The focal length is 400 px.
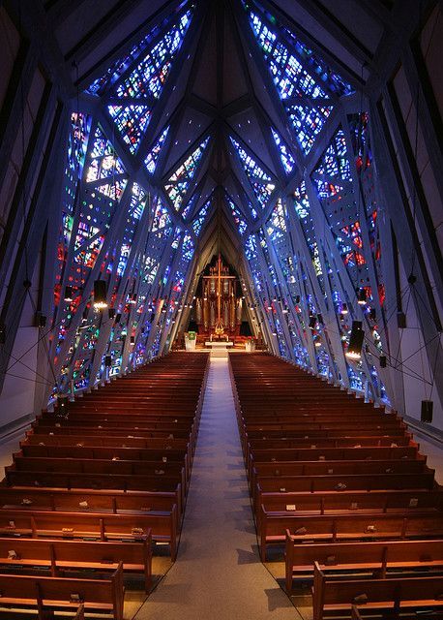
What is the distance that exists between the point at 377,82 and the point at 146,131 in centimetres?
878

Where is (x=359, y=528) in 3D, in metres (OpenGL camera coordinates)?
(1.67, -2.64, -4.87)

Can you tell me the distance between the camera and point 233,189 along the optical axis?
2844 cm

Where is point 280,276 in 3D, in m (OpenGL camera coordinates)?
(3.10, 1.74, -20.98)

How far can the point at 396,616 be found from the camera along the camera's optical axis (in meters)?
3.58

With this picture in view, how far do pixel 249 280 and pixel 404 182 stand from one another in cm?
2732

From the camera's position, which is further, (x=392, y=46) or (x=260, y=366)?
(x=260, y=366)

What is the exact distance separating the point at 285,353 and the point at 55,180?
20.5 m

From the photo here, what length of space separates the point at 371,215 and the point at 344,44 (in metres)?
4.06

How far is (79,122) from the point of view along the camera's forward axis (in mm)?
10953

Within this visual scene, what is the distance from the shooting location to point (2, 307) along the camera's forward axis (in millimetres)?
8039

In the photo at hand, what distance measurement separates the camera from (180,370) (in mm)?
19500

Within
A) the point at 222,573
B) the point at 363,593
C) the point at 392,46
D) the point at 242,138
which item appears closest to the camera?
the point at 363,593

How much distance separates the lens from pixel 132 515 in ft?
16.0

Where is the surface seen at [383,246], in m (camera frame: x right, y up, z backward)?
(4.06, 1.59, -10.08)

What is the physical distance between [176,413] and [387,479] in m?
5.95

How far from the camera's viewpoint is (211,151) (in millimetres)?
24406

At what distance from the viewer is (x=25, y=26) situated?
21.1 ft

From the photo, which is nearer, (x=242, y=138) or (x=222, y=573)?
(x=222, y=573)

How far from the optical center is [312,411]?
35.6 feet

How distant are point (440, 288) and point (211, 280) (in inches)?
1329

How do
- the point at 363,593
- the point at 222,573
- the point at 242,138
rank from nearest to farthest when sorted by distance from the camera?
the point at 363,593 < the point at 222,573 < the point at 242,138

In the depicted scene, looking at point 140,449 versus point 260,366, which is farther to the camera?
point 260,366
